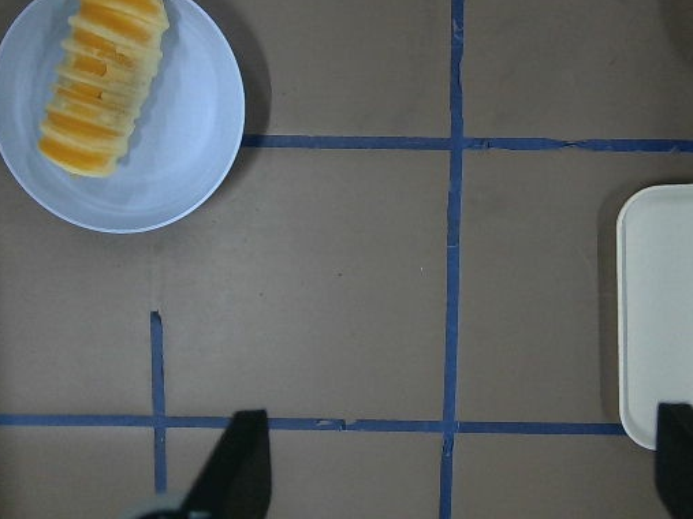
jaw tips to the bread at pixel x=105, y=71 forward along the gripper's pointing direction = 323 mm
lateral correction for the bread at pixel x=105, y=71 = left
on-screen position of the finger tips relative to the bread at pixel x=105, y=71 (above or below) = below
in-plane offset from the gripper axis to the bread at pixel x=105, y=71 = 239 mm left; 111 mm up
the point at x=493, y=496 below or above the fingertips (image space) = below
